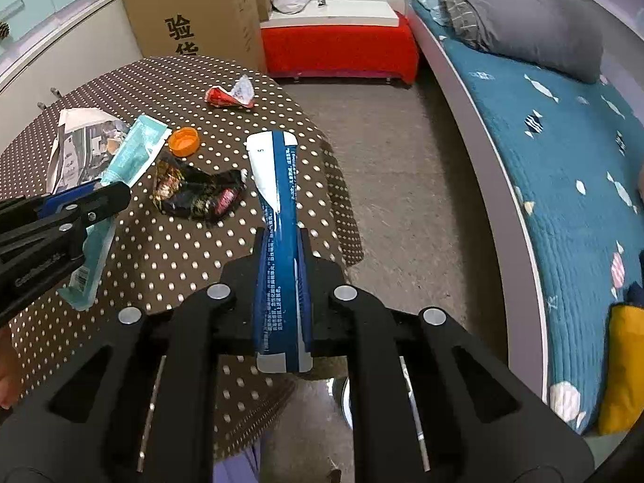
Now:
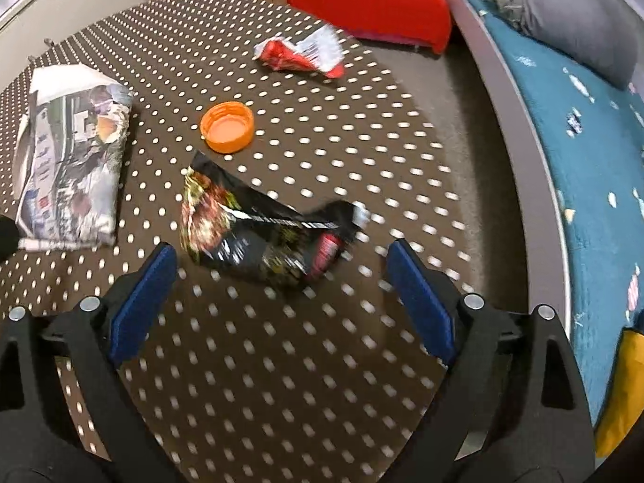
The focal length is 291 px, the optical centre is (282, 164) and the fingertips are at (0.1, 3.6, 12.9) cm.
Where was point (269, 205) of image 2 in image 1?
[199, 175]
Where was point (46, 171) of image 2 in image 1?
[72, 174]
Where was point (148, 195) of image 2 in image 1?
[137, 183]
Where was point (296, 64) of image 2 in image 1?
[228, 102]
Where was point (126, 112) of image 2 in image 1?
[125, 136]
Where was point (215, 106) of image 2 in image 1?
[177, 131]
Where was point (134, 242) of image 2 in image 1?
[127, 209]
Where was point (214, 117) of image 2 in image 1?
[177, 137]
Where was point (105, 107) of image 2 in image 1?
[112, 133]
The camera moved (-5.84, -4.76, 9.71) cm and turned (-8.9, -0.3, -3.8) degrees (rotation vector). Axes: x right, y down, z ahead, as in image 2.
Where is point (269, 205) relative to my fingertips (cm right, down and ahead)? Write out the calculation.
Same point in image 1: (199, 175)
Lens distortion: small
Corrected for the turn = (199, 175) rotated by (8.9, 0.3, 3.8) degrees = (201, 124)
Shift in y = 124 - 205 = -81 px
Pixels from centre = 124 - 164 = -40 px
Depth = (focal length * move down - pixels from centre * move ahead) / shift = (291 * (-4.76) - (-40) * 9.71) / (-81) = (-1385.16 - (-388.4)) / (-81) = -996.76 / (-81) = 12.3 cm
Right of the camera = (x - centre x) * depth / focal length = (269 - 282) * 12.3 / 291 = -0.5 cm
Down from the camera = (y - centre y) * depth / focal length = (205 - 164) * 12.3 / 291 = 1.7 cm
From the fingertips = (right, down, depth) - fingertips = (-0.5, 1.7, 12.3) - (0.1, 3.6, 12.9) = (-0.6, -1.9, -0.6) cm
Between the fingers? no
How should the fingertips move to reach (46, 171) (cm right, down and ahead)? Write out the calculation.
Same point in image 1: (72, 174)
Lens distortion: too large to triangulate
Depth ~ 15.0 cm
Right of the camera ~ -16.2 cm
Down from the camera ~ 0.4 cm
From the fingertips = (right, down, depth) - fingertips = (-16.2, 0.4, 15.0) - (0.1, 3.6, 12.9) = (-16.3, -3.2, 2.1) cm
Between the fingers? no
